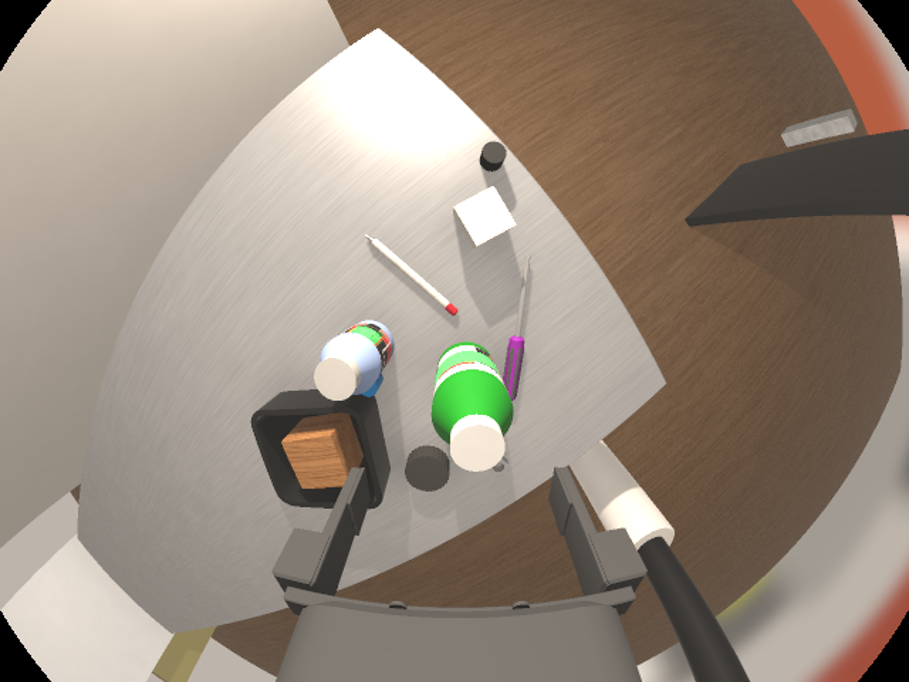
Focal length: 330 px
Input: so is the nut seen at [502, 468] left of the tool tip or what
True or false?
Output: false
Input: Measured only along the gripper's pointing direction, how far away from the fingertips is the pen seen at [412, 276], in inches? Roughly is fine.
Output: 7
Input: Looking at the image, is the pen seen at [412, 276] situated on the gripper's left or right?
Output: left
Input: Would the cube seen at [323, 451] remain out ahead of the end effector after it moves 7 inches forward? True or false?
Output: false
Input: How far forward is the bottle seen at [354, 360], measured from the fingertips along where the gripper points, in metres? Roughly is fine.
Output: 0.08
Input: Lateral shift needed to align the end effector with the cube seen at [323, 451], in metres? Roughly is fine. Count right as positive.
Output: -0.12
